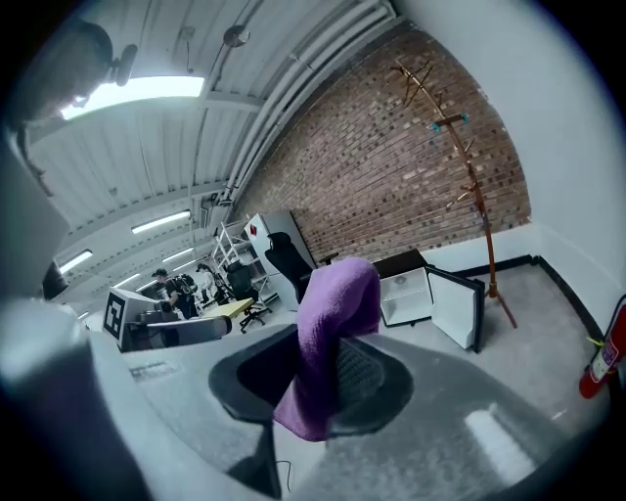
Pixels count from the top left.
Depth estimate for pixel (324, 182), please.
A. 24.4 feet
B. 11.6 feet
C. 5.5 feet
C
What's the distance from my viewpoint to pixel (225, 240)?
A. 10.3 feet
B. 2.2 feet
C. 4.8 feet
A
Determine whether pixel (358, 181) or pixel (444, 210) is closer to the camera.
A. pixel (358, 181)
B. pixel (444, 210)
B
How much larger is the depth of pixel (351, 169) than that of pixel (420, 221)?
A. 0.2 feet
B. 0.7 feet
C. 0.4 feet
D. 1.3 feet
B
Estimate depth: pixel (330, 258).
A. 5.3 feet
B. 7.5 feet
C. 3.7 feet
A
